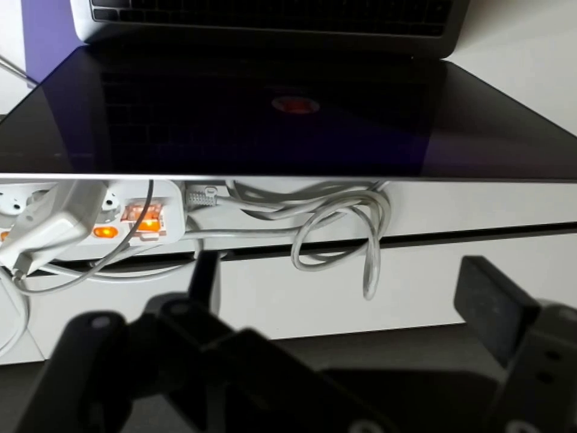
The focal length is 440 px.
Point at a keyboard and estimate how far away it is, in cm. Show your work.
Position in the image: (388, 18)
Edge pixels: (93, 18), (448, 18)
Span in the image = 448 - 93 = 355 px
Real span ~ 27.4 cm
Distance from the camera = focal length * real span / span in the image = 440 * 27.4 / 355 = 34.0 cm
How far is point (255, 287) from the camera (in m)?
0.530
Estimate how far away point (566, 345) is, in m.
0.096
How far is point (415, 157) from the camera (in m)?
0.208
